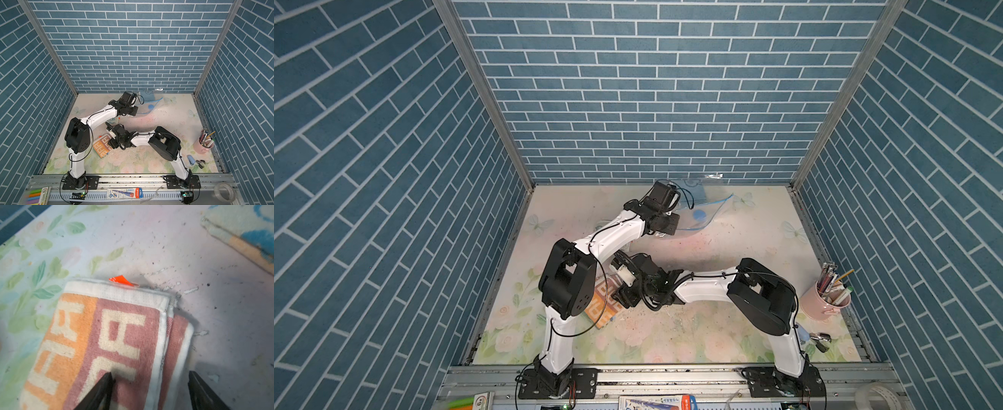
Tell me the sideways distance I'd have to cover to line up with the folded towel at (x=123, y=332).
left: 0.8 inches
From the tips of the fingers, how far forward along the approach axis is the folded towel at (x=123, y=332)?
0.8 inches
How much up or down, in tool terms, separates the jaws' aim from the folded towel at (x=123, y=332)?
up: 1.1 inches
